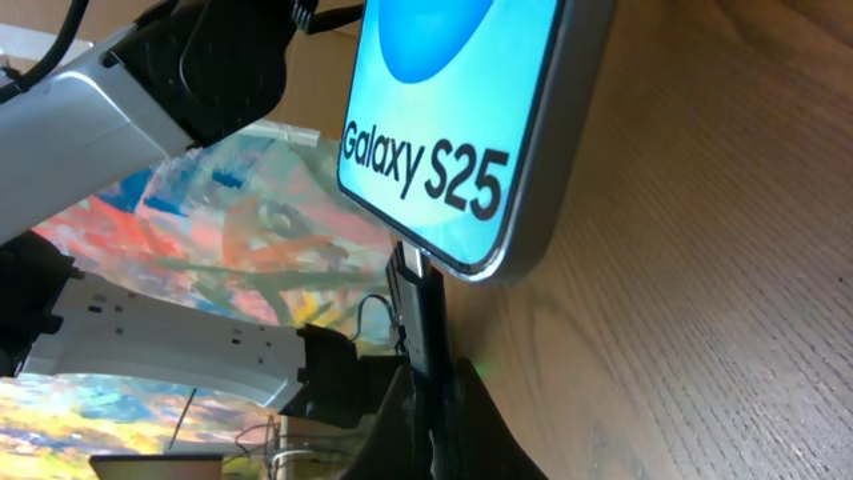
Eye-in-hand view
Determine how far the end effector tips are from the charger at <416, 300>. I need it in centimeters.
2.6 centimeters
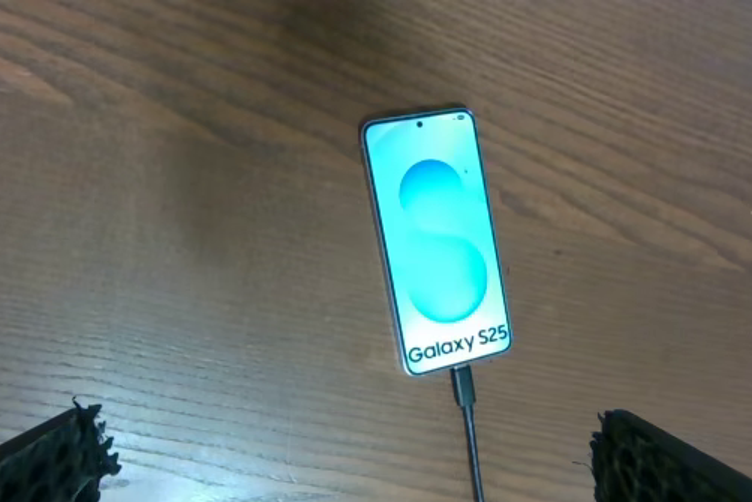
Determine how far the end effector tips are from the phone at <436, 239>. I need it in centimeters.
19.8 centimeters
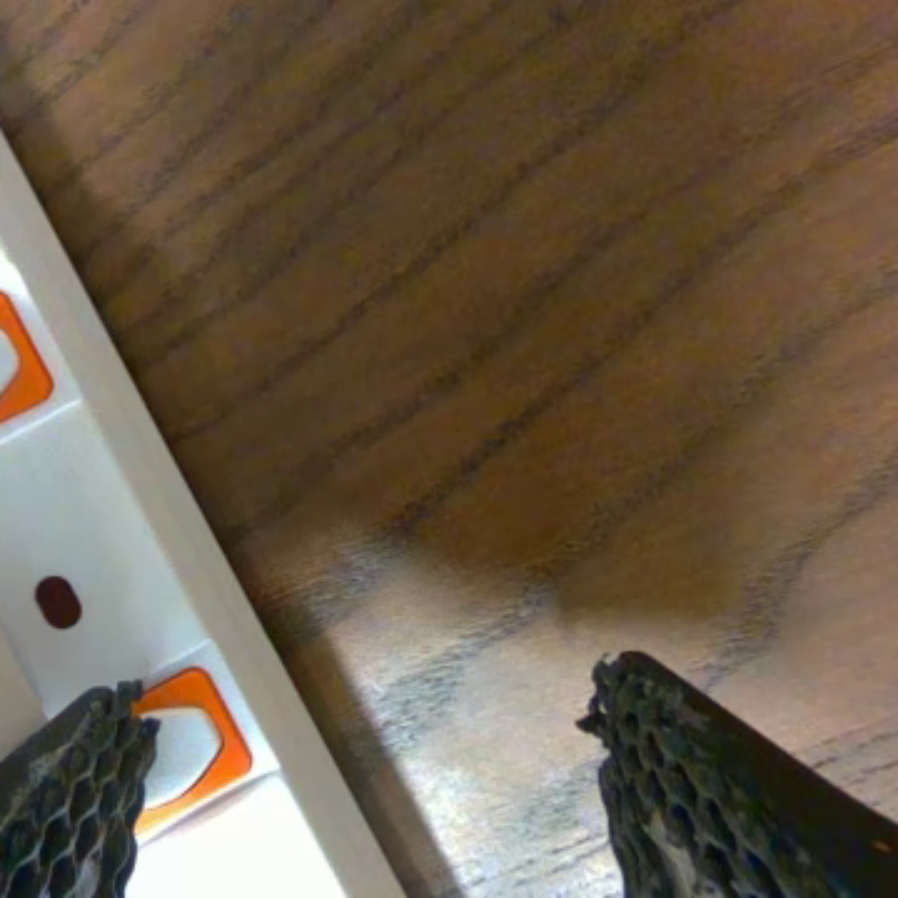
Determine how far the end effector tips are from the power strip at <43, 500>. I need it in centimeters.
4.6 centimeters
